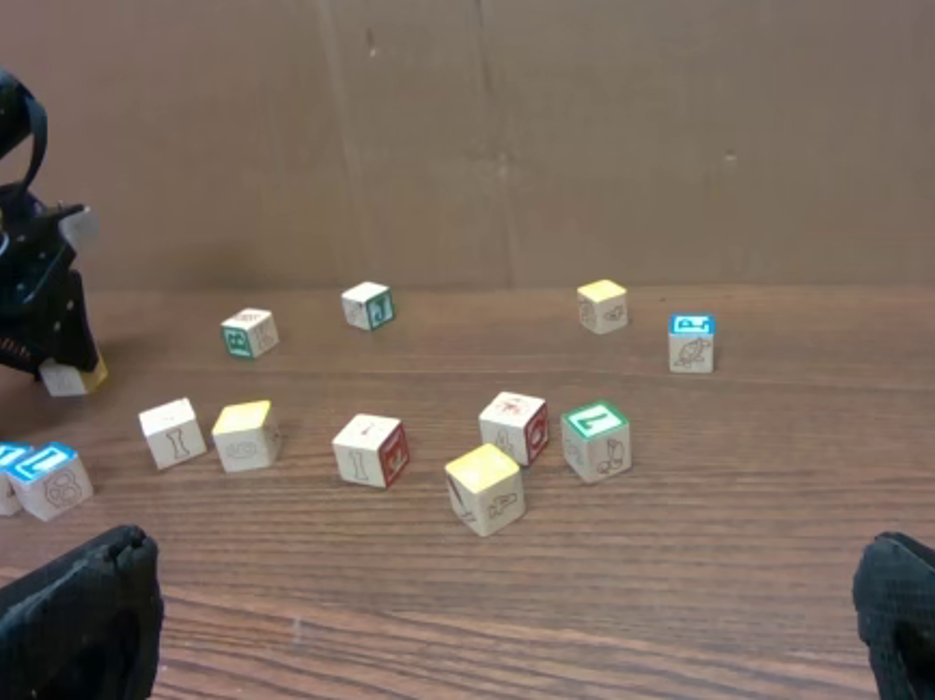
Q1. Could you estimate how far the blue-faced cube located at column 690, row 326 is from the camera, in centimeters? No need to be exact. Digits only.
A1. 48

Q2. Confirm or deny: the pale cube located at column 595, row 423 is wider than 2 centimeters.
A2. yes

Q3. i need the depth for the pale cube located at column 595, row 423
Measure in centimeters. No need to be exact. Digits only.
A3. 39

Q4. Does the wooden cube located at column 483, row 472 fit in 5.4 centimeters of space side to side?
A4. yes

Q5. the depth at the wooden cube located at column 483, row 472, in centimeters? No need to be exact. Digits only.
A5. 36

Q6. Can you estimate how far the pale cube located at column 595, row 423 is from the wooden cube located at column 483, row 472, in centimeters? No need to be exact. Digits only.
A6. 7

